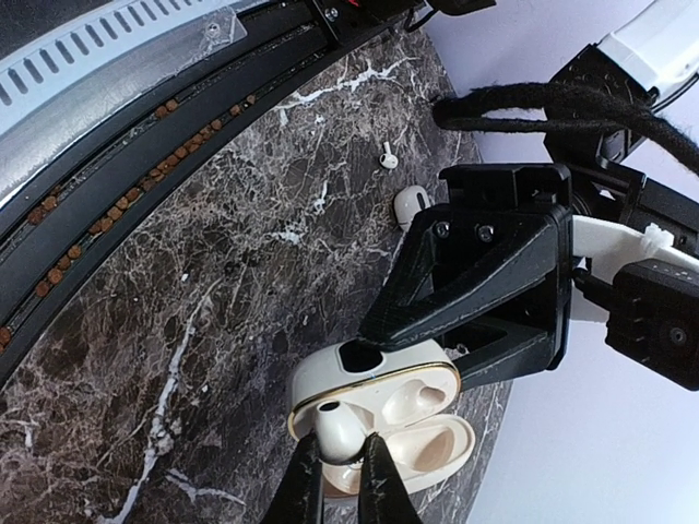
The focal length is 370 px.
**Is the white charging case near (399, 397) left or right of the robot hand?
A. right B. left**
A

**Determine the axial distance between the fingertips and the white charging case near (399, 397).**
15 millimeters.

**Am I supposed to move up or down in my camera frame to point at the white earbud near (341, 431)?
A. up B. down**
A

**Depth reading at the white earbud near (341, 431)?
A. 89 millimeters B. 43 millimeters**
A

